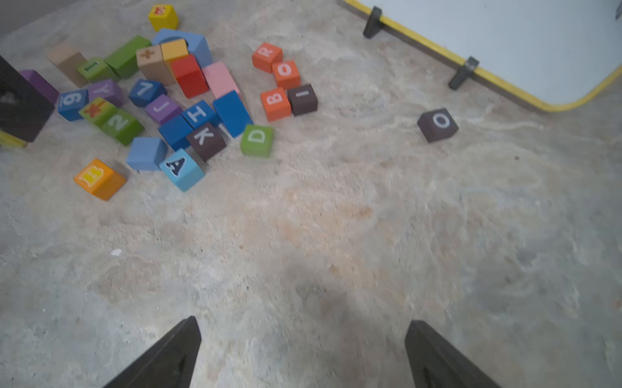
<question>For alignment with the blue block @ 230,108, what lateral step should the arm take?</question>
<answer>Left by 3.3 inches.</answer>
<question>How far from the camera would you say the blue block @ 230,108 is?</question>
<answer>~9.8 inches.</answer>
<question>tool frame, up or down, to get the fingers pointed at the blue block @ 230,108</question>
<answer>Up.</answer>
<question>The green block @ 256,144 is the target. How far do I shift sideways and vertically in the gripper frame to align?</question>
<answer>Left by 2.1 inches, up by 1.5 inches.</answer>
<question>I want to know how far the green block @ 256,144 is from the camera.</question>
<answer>~9.4 inches.</answer>
